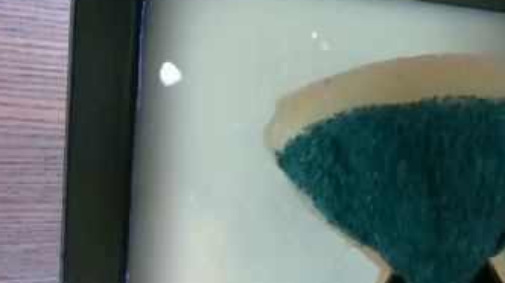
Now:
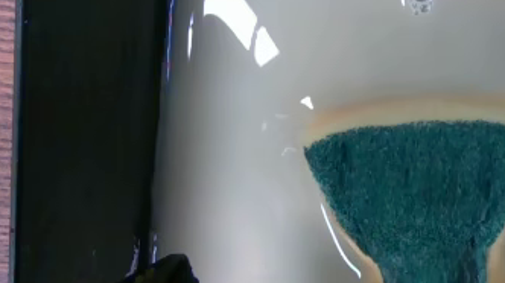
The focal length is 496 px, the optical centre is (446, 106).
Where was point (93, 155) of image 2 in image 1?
[101, 158]
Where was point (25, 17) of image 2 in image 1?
[73, 79]
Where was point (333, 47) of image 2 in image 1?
[250, 84]
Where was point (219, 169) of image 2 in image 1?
[176, 166]
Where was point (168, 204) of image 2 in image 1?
[140, 191]
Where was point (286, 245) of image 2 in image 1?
[224, 213]
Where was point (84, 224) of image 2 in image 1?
[96, 201]
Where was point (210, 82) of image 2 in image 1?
[168, 110]
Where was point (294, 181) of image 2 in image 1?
[227, 170]
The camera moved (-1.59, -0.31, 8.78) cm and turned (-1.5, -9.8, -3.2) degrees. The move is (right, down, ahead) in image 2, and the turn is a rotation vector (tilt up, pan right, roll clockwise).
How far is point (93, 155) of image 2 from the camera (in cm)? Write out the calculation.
Same point in image 1: (101, 158)
Lens distortion: too large to triangulate
Depth by eye ≈ 10.8 cm
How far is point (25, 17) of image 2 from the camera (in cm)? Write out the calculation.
Same point in image 1: (73, 79)
Lens distortion: too large to triangulate
Depth by eye ≈ 8.7 cm
